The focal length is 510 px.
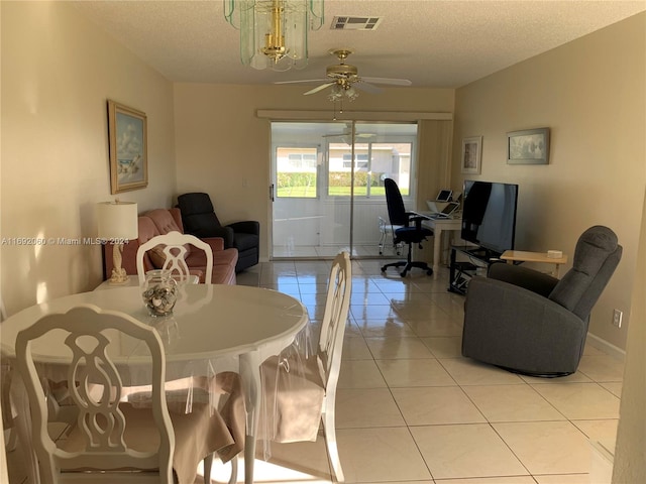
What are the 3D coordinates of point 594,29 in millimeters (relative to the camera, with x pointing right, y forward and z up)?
(2038, 3818, 1598)

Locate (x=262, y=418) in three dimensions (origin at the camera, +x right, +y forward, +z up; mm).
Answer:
(-245, 2072, -723)

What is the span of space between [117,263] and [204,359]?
6.50 ft

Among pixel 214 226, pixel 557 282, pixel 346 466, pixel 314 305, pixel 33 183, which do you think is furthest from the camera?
pixel 214 226

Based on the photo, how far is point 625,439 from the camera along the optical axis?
2.85 feet

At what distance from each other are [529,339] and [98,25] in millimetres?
3818

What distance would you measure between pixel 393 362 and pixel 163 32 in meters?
3.10

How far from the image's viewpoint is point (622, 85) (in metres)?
3.57

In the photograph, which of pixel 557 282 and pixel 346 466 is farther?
pixel 557 282

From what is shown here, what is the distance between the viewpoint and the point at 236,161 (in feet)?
22.2

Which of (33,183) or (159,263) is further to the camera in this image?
(159,263)

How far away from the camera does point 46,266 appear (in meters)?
3.02

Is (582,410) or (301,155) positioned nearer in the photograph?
(582,410)

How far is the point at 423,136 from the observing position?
6.92m

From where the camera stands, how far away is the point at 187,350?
182 cm

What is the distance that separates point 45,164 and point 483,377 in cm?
300

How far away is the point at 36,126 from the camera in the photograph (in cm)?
287

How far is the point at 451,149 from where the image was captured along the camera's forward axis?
22.9 feet

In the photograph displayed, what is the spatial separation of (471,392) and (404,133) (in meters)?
4.64

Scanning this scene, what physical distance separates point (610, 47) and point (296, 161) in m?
4.14

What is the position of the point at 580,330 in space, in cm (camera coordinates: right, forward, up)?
(162, 318, -55)

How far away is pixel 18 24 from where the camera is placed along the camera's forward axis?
267 cm

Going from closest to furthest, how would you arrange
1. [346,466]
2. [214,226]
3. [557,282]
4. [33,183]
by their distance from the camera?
[346,466]
[33,183]
[557,282]
[214,226]
